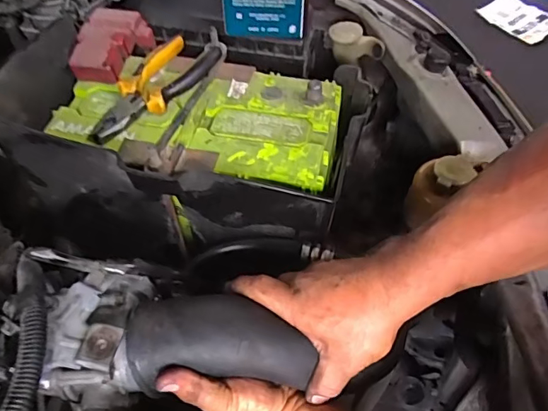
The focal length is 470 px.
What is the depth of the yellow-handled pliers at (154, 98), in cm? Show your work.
Opposite edges: (88, 139), (217, 37)
Physical size across the view ~ 17.6 cm
Size in pixels = sqrt((217 - 88)**2 + (139 - 37)**2) = 164 px
Distance from the camera = focal length * physical size / size in pixels = 470 * 17.6 / 164 = 50.4 cm
